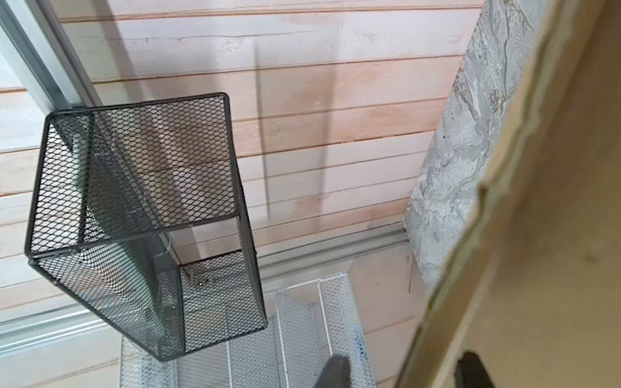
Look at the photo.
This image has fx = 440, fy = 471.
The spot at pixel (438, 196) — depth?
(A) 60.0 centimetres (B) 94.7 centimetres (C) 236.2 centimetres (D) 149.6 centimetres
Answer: A
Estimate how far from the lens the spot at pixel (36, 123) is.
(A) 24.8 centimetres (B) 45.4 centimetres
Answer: B
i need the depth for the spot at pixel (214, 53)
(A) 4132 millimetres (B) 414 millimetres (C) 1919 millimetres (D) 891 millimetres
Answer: B
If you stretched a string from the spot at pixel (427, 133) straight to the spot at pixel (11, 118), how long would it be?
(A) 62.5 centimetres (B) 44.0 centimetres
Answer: B
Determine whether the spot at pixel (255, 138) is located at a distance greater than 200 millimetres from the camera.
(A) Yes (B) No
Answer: A
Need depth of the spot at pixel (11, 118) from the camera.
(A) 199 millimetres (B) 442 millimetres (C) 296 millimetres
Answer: B
